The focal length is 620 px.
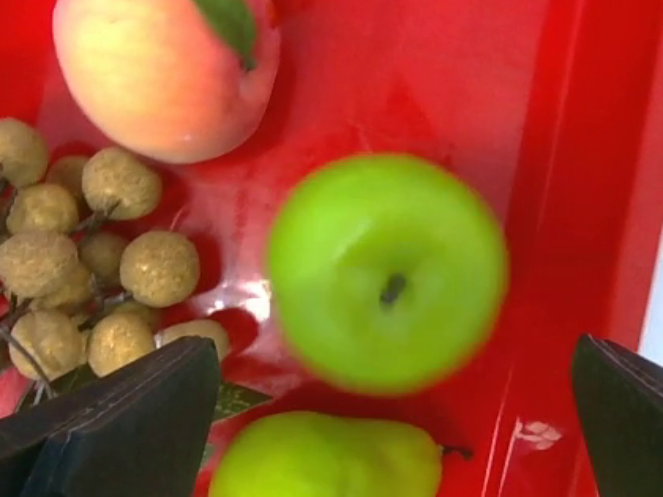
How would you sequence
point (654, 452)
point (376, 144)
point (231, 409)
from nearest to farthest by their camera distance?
point (654, 452) → point (231, 409) → point (376, 144)

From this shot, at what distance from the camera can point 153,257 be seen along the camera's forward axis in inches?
9.03

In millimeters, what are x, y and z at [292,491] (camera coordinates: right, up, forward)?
(-12, -77, 198)

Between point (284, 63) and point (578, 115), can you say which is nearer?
point (578, 115)

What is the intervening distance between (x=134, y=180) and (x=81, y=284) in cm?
4.2

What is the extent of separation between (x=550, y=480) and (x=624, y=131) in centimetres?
12.2

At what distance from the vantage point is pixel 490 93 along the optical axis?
0.856 ft

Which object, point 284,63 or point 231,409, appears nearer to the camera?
point 231,409

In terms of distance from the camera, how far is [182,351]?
0.446 ft

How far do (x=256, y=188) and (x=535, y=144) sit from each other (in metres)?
0.119

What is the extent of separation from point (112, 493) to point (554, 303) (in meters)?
0.176

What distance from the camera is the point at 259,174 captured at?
26.6 cm

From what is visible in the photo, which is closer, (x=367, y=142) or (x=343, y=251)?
(x=343, y=251)

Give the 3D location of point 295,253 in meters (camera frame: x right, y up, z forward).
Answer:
(-0.011, -0.002, 0.195)

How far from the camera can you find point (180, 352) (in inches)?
5.30

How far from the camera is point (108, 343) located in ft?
0.724

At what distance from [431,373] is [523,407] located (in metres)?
0.062

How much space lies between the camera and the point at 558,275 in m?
0.231

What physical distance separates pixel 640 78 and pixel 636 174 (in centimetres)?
3.5

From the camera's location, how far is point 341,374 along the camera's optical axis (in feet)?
0.667

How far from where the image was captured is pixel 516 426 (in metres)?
0.243

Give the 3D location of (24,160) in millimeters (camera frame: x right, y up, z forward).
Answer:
(-103, 30, 221)

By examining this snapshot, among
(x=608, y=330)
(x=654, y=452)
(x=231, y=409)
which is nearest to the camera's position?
(x=654, y=452)
